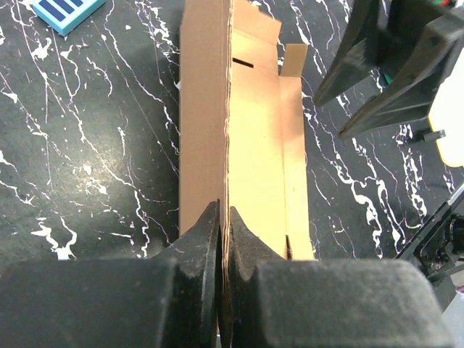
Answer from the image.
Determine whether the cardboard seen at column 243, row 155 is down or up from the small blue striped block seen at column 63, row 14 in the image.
down
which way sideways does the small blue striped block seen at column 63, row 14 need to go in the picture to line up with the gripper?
right
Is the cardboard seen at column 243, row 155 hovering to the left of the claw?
No.
